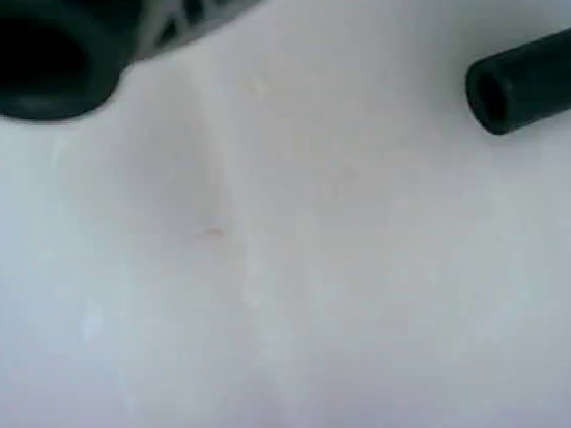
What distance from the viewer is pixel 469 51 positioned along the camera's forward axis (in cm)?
21.1

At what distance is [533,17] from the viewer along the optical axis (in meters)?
0.206

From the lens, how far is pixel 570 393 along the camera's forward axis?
205 millimetres

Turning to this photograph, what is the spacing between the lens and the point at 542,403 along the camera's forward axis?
20.8 centimetres

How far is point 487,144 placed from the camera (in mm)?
209
